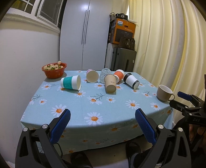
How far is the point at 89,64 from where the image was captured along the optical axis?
5.728ft

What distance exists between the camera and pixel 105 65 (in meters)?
1.83

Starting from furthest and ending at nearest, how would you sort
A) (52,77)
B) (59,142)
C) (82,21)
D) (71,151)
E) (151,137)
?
(82,21), (52,77), (71,151), (59,142), (151,137)

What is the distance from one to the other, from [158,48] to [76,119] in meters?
1.27

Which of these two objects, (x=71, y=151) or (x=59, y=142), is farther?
(x=71, y=151)

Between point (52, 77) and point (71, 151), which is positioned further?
point (52, 77)

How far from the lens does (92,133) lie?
0.795 ft

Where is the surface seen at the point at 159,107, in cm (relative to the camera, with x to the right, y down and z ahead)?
(28.6, 11.4, 33.0)

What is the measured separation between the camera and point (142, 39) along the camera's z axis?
113.4cm

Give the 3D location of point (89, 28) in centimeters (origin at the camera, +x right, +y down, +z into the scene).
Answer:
(-26.7, -113.6, 136.7)

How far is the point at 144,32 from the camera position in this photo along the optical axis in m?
1.05

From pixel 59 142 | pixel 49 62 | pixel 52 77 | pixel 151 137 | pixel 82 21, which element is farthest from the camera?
pixel 82 21

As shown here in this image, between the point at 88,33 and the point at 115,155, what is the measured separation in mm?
1889

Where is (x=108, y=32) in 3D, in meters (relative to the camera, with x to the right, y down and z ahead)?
(0.125, -1.122, 1.517)

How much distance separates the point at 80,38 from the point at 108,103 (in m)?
1.56

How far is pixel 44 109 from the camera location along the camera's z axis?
0.24m

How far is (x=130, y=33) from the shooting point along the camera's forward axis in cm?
132.0

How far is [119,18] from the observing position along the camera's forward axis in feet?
3.74

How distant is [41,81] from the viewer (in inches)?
31.94

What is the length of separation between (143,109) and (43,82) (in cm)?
56.7

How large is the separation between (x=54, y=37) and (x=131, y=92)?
1440mm

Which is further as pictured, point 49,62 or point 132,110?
point 49,62

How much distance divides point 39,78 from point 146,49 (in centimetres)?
158.1
